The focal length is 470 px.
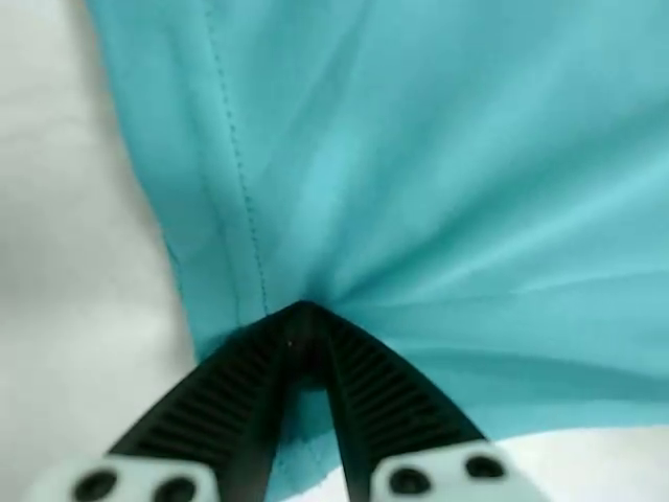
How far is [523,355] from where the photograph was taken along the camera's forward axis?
0.138 metres

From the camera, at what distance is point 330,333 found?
11.3 centimetres

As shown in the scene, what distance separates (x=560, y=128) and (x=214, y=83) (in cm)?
8.0

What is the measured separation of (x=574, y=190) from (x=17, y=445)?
0.168m

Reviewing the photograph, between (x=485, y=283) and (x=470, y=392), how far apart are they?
0.034 m

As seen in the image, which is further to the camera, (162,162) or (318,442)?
(318,442)

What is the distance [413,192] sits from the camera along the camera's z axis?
11.3cm

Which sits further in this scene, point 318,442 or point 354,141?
point 318,442

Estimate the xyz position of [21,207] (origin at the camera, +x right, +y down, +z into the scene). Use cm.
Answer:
(-7.0, -1.0, 10.6)

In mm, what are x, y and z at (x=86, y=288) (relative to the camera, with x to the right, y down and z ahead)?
(-60, 9, 115)

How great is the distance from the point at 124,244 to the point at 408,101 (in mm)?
73

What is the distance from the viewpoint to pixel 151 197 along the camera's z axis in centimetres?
10.5

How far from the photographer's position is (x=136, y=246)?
0.110 meters

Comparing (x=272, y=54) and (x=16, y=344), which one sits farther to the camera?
(x=16, y=344)

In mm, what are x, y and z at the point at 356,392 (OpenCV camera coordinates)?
(4, 28, 95)

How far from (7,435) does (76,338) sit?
0.043m

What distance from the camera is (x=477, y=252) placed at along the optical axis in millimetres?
121

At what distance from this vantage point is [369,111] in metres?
0.105

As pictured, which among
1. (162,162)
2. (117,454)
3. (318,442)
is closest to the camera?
(117,454)

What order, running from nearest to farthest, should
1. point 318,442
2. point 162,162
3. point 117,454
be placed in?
point 117,454 → point 162,162 → point 318,442

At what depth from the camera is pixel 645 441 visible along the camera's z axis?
13.8 cm

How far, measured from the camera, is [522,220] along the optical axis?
120 millimetres

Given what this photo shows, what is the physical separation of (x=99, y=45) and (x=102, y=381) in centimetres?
8.3
